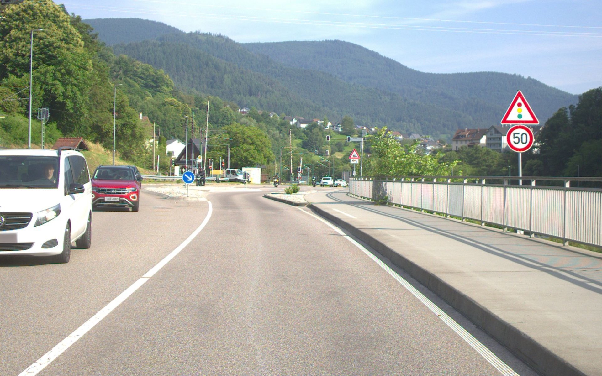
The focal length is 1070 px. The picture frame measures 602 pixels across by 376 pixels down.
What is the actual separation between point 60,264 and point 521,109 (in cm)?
1115

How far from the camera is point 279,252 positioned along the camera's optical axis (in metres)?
19.4

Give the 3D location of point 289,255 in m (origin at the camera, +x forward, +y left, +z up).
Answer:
(18.80, 0.17, -1.24)

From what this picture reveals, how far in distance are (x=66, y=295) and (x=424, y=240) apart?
355 inches

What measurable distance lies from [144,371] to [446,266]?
7696 millimetres

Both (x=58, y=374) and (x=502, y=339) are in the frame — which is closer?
(x=58, y=374)

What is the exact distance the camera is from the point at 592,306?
418 inches

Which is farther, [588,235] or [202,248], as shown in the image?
[202,248]

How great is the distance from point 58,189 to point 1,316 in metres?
6.77

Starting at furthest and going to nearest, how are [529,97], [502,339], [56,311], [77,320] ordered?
[529,97] → [56,311] → [77,320] → [502,339]

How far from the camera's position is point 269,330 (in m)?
10.1

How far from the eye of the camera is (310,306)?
11.9m

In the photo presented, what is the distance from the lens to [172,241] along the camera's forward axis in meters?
21.7

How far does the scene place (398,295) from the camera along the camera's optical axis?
1310 cm

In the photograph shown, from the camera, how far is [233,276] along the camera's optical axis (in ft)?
49.2

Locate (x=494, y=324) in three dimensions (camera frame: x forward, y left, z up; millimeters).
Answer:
(10240, -1868, -1329)

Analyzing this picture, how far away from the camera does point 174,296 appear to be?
41.4 ft

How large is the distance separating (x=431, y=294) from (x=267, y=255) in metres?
6.11

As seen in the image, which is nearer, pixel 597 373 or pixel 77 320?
pixel 597 373

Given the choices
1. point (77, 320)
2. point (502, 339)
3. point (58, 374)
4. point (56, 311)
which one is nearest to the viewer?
point (58, 374)

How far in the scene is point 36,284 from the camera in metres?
13.9

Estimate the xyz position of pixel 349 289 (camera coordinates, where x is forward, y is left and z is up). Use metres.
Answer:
(13.68, -0.64, -1.34)

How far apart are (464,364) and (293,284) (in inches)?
235
